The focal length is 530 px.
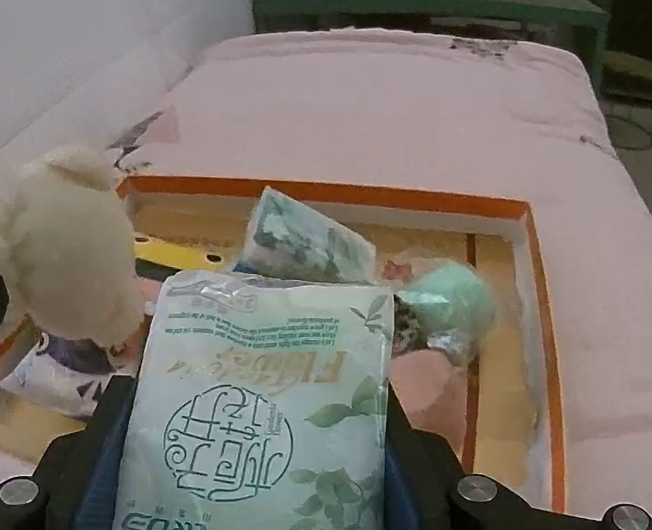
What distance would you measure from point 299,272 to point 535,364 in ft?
0.448

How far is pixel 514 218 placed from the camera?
345mm

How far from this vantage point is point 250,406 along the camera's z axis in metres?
0.101

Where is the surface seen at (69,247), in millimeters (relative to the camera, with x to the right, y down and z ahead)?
(-74, -5, 140)

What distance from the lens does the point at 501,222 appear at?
35.0 centimetres

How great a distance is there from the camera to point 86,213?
0.143 metres

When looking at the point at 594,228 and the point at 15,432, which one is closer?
the point at 15,432

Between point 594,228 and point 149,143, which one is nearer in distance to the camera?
point 594,228

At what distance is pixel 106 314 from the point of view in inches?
6.01

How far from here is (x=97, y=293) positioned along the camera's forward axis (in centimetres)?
14.7

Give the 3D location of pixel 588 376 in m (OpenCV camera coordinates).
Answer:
(0.149, 0.062, 0.268)

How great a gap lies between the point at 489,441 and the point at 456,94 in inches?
17.02

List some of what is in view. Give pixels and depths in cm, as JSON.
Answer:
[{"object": "bear", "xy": [56, 255], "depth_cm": 13.9}, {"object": "mint ball", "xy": [451, 307], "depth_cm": 25.9}, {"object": "box", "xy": [537, 281], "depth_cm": 29.4}, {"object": "pink bedspread", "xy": [631, 315], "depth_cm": 30.3}, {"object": "pale green tissue pack", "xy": [262, 435], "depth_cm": 9.8}]

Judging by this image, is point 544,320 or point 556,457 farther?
point 544,320

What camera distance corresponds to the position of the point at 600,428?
24.2cm

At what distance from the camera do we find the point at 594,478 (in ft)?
0.725

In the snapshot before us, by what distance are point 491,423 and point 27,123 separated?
0.441 metres

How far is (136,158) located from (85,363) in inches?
11.74
